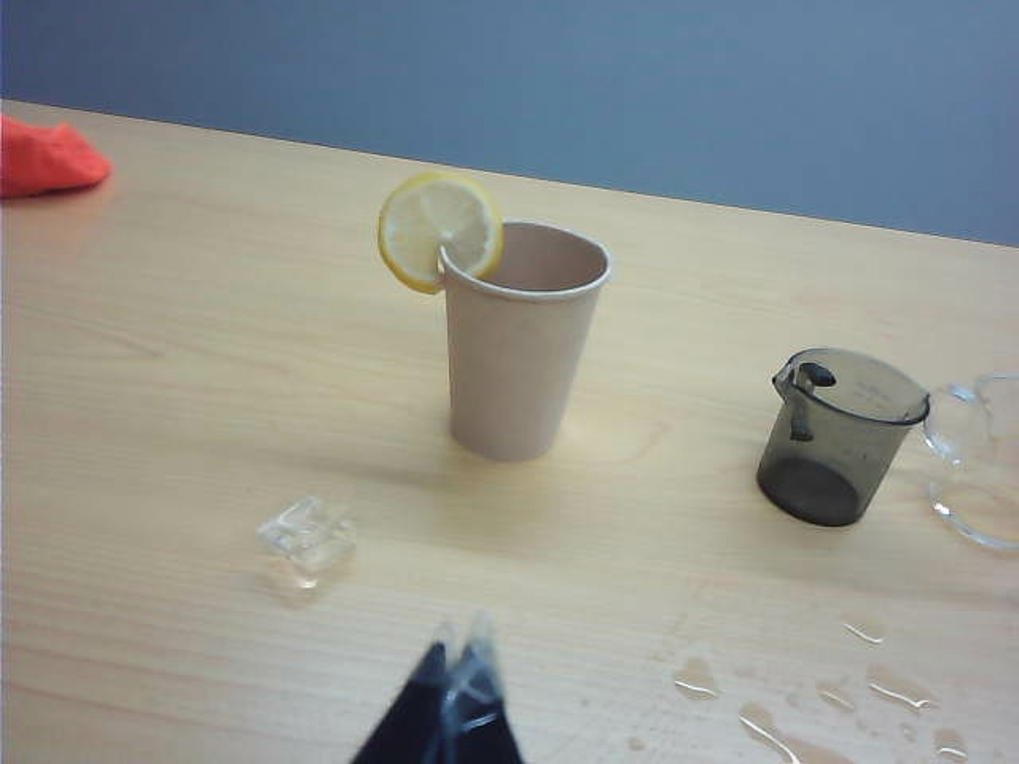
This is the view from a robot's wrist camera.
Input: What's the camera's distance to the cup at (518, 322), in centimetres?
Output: 28.5 cm.
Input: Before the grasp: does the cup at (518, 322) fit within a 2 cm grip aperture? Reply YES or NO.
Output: NO
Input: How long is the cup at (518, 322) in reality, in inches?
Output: I make the cup at (518, 322) about 4.3 in.
